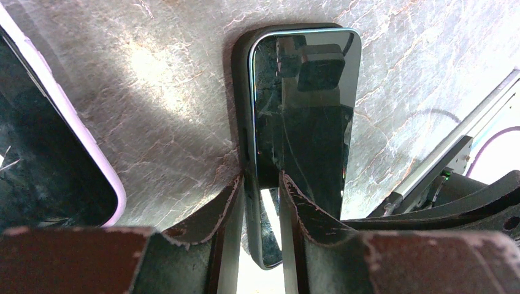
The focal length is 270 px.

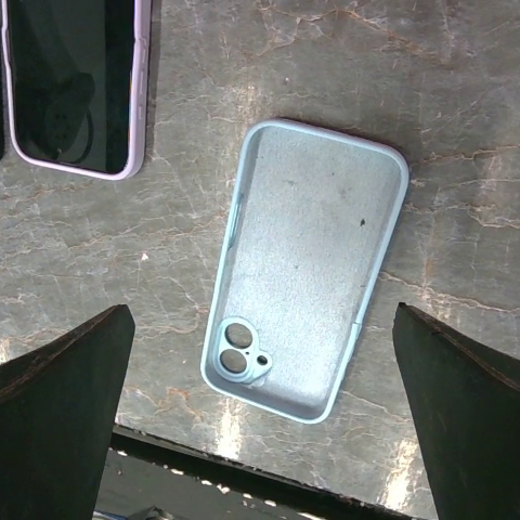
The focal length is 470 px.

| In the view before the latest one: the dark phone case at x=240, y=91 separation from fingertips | 51 mm. |
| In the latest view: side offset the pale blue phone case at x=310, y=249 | Right 24 mm. |
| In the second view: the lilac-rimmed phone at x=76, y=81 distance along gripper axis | 132 mm. |
